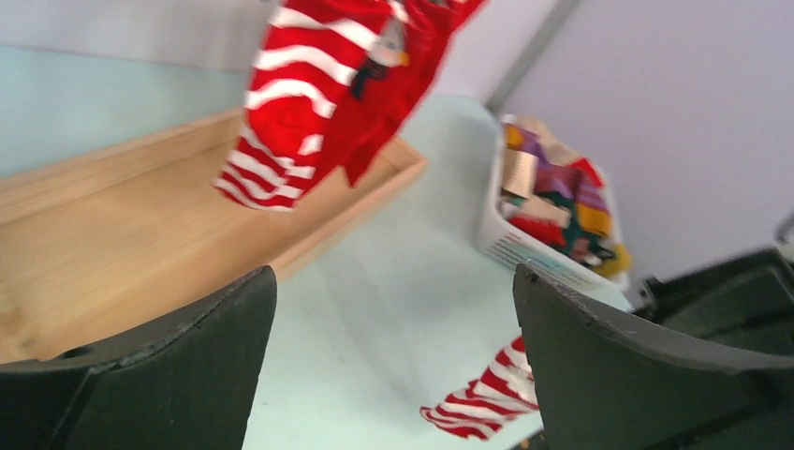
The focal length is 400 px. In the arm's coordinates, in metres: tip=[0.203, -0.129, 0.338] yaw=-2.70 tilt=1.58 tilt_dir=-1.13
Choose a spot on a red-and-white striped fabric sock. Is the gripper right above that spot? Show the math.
Red-and-white striped fabric sock: pixel (321, 37)
Going straight down, the gripper lands at: (255, 448)
Offset right in the image ≈ -0.046 m (measured in the arm's xy plane; from this camera angle, the point appears right of the landing spot)
Offset up in the image ≈ 0.191 m
Image right, in the arm's axes = (cos(yaw), sin(yaw)) = (cos(-2.70), sin(-2.70)) = (-0.904, -0.427)
Image up, in the arm's axes = (-sin(yaw), cos(yaw)) = (0.427, -0.904)
Move = offset right × image right + offset up × image up = -0.046 × (-0.904, -0.427) + 0.191 × (0.427, -0.904) = (0.123, -0.153) m
Goal = tip + move = (0.203, -0.129) + (0.123, -0.153) = (0.326, -0.282) m
Distance to move = √(0.123² + (-0.153)²) = 0.196 m
Lined up (within 0.02 m)? 0.196 ≥ 0.02, so no
